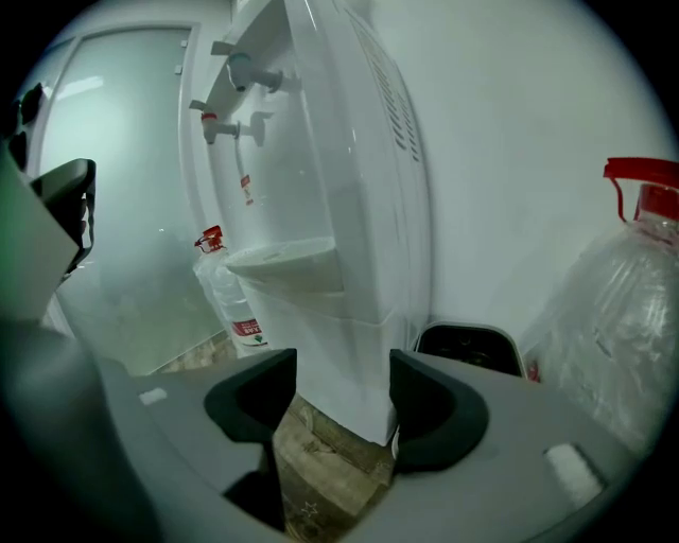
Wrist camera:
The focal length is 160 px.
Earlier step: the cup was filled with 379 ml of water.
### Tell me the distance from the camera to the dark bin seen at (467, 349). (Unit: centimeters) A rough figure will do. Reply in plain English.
The depth of the dark bin seen at (467, 349) is 28 centimetres.

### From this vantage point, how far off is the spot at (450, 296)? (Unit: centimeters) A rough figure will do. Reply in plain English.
The distance between the camera and the spot at (450, 296) comes out to 31 centimetres.

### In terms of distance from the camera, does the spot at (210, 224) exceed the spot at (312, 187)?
Yes

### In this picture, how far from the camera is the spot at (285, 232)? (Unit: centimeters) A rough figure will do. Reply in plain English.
Seen from the camera, the spot at (285, 232) lies at a depth of 18 centimetres.

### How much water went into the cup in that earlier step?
379 ml

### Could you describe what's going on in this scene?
A black two-fingered gripper points toward a white water dispenser with two taps, standing against a pale wall. Large clear plastic bottles with red caps are on either side of it, and a frosted glass panel is on the left. A dark bin sits on the floor beside the dispenser.

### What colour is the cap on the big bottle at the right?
The cap is red.

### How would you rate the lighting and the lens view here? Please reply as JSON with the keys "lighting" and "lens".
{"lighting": "bright indoor light", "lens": "wide fisheye with dark corners"}

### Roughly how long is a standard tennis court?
A standard tennis court is about 23.8 metres long.

